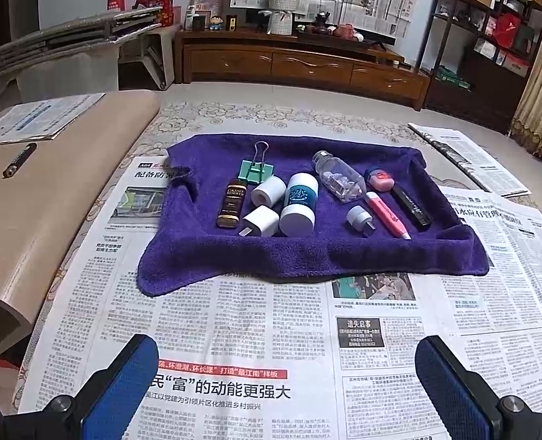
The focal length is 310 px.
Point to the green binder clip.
(259, 169)

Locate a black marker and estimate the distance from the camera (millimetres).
(413, 205), 378 mm

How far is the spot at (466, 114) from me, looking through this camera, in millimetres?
2180

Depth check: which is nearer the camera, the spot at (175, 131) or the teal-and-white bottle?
teal-and-white bottle

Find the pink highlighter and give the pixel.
(388, 215)

